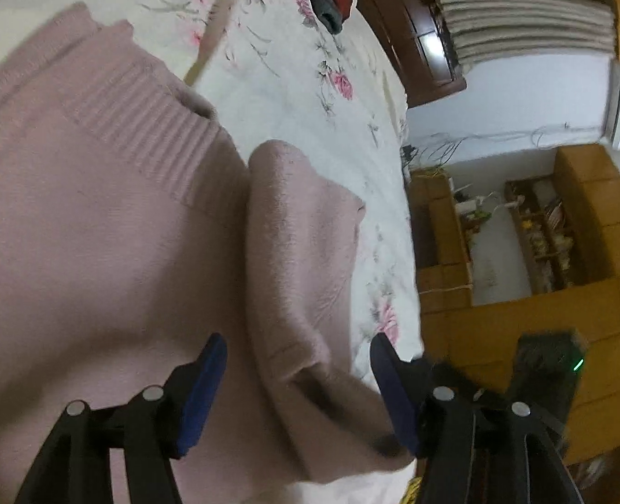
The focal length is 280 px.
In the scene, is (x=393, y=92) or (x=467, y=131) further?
(x=467, y=131)

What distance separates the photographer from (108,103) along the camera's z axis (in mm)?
118

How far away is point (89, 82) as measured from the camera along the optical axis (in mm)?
103

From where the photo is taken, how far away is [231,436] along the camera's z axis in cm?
15.1

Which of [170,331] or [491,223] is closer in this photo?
[170,331]

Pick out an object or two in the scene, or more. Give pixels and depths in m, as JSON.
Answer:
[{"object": "sweater", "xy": [66, 243], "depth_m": 0.094}]

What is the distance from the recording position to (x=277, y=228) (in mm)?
160

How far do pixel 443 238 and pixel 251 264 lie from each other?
193.8 cm

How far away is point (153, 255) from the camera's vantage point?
0.466ft

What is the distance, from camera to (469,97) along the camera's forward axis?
147.3 centimetres

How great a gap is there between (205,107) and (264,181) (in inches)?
3.51

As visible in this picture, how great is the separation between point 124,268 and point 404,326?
60.0cm

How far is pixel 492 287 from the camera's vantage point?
193.4 centimetres

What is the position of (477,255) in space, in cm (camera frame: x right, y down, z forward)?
(145.2, 0.9, 213.5)

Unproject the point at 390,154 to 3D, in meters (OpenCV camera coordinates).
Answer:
(0.270, -0.328, 0.883)

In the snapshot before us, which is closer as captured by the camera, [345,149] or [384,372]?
[384,372]

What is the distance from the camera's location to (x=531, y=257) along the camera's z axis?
1751 millimetres

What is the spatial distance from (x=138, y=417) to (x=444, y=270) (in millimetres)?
1916
